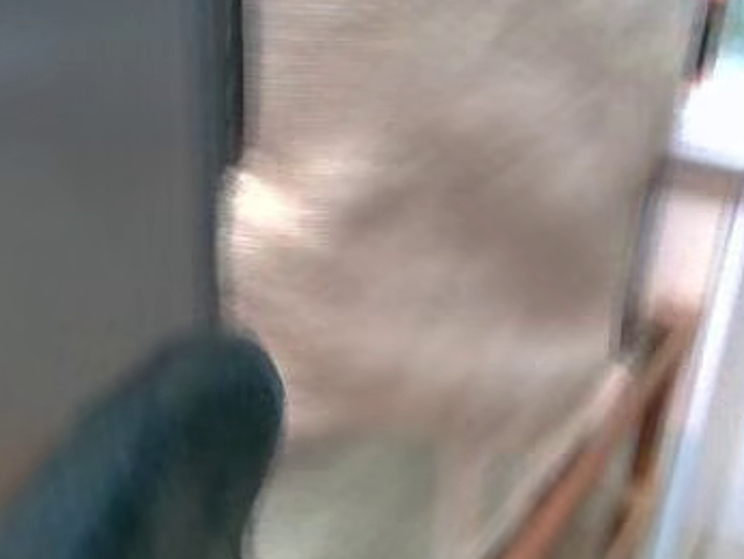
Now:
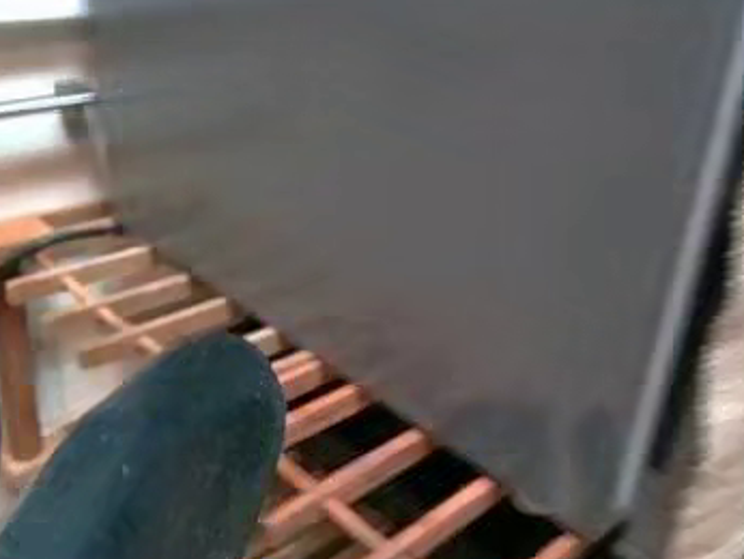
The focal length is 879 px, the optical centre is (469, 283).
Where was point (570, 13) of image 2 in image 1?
[116, 187]
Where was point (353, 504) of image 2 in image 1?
out of view
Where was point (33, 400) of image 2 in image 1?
out of view
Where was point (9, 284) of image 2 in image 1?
out of view
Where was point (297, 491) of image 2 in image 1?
out of view
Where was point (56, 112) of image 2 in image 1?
out of view
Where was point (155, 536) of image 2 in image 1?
on the gripper
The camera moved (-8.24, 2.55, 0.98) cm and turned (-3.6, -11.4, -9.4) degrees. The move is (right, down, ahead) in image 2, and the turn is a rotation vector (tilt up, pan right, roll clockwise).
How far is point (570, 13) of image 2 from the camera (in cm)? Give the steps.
In image 1: (116, 187)
Lens distortion: small
Corrected for the turn = (116, 187) rotated by (3.6, 11.4, 9.4) degrees = (327, 97)
Shift in x = 327 - 570 = -243 px
Pixels from centre = 327 - 469 = -142 px
Depth = (focal length * move right - pixels from centre * move ahead) / shift = (879 * (-8.24) - (-142) * 0.98) / (-243) = (-7242.96 - (-139.16)) / (-243) = -7103.8 / (-243) = 29.2 cm
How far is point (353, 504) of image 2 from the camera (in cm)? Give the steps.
In image 1: out of view, so can't triangulate
Estimated depth ≈ 38.9 cm
